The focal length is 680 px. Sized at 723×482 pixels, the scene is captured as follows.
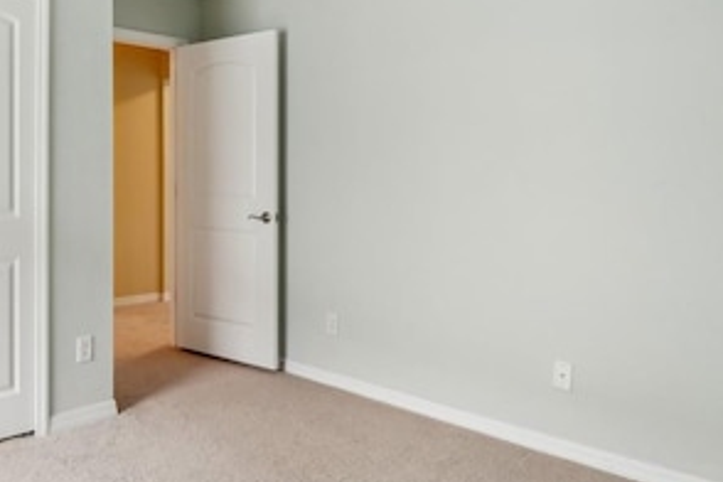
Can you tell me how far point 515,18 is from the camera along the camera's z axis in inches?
129

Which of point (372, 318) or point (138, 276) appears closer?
point (372, 318)

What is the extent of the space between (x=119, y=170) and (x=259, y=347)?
2561 millimetres

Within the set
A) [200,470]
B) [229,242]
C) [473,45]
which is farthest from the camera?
[229,242]

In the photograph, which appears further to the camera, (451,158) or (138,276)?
(138,276)

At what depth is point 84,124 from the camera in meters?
3.03

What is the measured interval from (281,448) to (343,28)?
7.30ft

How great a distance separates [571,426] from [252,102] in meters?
2.31

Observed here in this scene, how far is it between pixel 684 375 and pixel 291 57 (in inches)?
96.2

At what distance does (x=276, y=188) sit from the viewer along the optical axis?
4047mm

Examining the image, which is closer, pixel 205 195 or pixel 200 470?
pixel 200 470

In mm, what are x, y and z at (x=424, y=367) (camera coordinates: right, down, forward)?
(267, 615, 3719)

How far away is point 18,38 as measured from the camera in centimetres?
268

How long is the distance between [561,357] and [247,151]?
198 cm

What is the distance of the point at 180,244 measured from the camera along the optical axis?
176 inches

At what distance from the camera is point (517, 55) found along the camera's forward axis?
10.8 ft

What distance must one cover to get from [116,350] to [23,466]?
182 centimetres

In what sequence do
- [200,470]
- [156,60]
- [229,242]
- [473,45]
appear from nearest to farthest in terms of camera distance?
1. [200,470]
2. [473,45]
3. [229,242]
4. [156,60]

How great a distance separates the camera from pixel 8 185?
2730 millimetres

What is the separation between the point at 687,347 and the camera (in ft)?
9.94

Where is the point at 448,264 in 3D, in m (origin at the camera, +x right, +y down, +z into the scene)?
(0.38, 0.10, 3.59)

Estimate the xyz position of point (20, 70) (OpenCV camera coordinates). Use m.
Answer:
(-1.49, -0.74, 2.71)

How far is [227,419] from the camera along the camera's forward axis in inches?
132
